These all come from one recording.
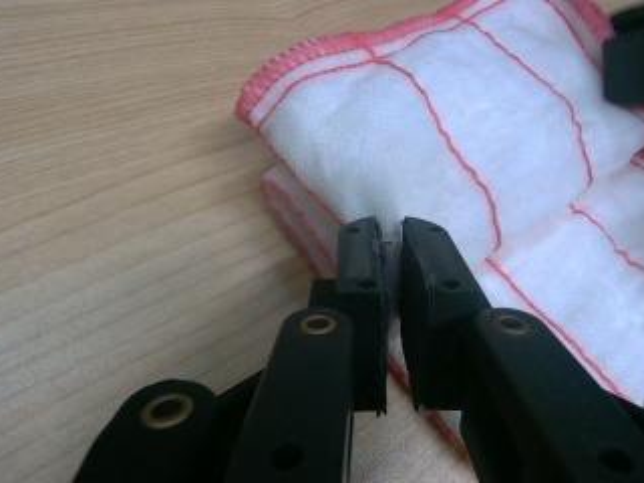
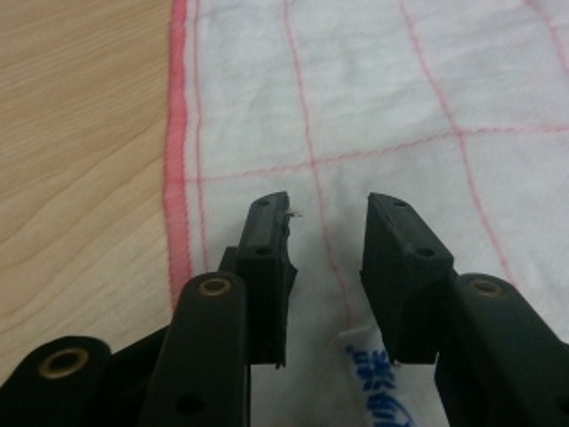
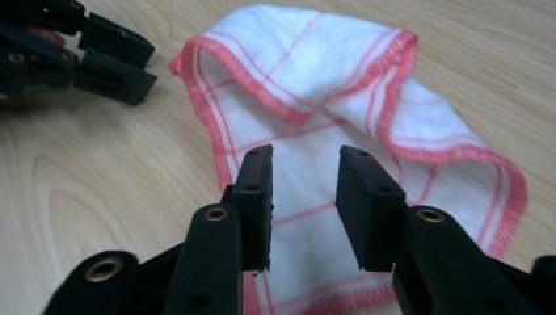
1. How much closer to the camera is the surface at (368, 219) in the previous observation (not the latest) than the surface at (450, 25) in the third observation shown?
163 millimeters
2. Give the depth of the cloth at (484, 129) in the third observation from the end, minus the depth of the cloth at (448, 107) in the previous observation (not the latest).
-21 millimeters
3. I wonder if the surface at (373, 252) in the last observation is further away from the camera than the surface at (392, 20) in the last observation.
no
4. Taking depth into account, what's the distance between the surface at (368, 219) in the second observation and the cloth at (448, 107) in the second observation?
~68 millimeters
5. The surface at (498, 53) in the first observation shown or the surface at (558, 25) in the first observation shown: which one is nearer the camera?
the surface at (498, 53) in the first observation shown
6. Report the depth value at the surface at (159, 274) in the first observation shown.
~117 millimeters
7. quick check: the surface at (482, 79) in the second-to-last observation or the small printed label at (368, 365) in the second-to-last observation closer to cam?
the small printed label at (368, 365) in the second-to-last observation
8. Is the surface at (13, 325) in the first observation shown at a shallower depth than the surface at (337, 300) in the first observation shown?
no
